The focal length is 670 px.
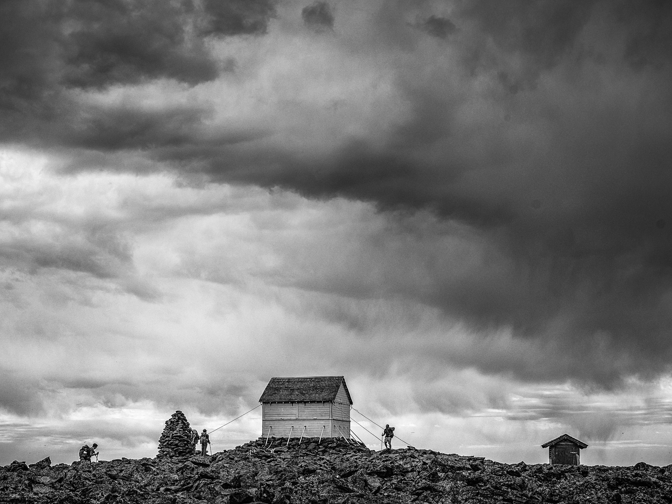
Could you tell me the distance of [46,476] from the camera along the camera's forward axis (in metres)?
33.2

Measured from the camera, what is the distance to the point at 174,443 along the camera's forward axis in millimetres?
56044

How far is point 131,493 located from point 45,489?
5320 millimetres

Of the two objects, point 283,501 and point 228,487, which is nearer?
point 283,501

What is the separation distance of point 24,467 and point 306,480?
18471 mm

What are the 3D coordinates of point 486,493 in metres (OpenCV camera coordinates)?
(6.16, 9.92, 26.72)

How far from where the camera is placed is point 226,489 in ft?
93.3

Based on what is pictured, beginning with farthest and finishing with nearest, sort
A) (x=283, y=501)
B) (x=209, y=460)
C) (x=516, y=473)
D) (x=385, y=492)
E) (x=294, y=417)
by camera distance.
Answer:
(x=294, y=417), (x=209, y=460), (x=516, y=473), (x=385, y=492), (x=283, y=501)

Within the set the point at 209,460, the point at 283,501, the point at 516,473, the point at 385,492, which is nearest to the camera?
the point at 283,501

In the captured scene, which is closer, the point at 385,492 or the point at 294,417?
the point at 385,492

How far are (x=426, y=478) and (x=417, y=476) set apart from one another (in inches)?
24.8

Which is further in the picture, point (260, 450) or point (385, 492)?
point (260, 450)

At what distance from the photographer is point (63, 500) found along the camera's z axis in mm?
25602

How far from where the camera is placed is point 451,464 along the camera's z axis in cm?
3637

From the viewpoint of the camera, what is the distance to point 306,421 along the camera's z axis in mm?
63340

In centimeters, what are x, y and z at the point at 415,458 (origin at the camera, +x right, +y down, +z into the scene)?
(491, 1292, 4069)

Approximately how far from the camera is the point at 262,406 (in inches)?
2548

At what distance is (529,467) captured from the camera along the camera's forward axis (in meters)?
37.3

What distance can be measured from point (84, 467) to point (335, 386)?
2919 centimetres

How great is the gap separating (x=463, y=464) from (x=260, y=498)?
639 inches

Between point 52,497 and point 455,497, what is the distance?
16417mm

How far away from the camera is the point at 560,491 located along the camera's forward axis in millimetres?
28333

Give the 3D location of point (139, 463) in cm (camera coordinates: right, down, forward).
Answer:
(-1227, 1329, 4052)
